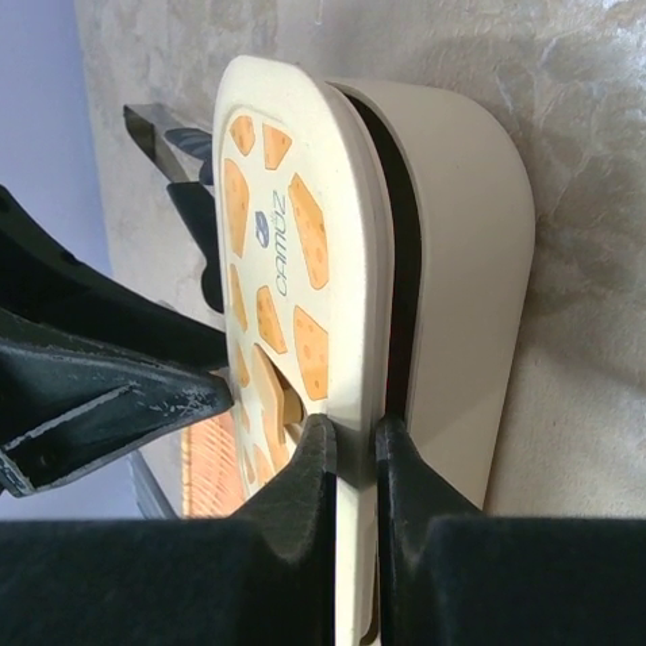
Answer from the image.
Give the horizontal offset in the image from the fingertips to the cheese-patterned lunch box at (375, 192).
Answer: 3 millimeters to the right
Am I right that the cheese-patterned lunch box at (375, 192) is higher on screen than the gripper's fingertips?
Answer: yes
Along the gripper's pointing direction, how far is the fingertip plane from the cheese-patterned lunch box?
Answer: 16 millimeters
